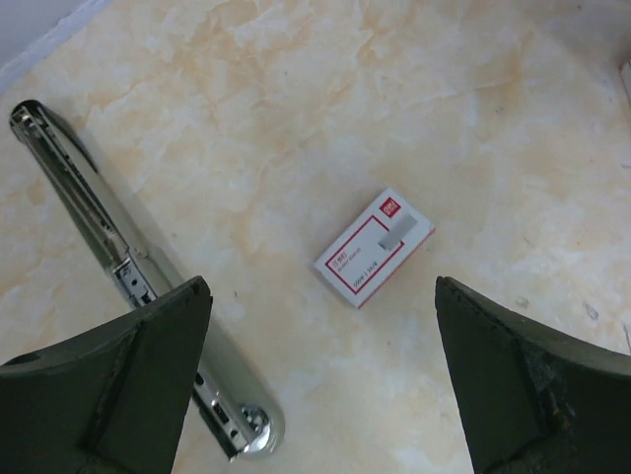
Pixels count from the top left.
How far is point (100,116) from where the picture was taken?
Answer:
The camera's distance to point (100,116) comes out to 11.3 inches.
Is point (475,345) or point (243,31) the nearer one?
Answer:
Between point (475,345) and point (243,31), the lens is nearest to point (475,345).
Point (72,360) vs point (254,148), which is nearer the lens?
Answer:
Between point (72,360) and point (254,148), the one closer to the camera is point (72,360).
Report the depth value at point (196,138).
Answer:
Point (196,138) lies at roughly 10.7 inches from the camera.
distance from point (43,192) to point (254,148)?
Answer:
In the real scene, point (43,192) and point (254,148) are separated by 6.5 inches, point to point.
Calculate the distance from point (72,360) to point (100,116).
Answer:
Measured point to point, point (72,360) and point (100,116) are 10.6 inches apart.
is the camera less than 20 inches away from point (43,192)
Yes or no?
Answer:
Yes
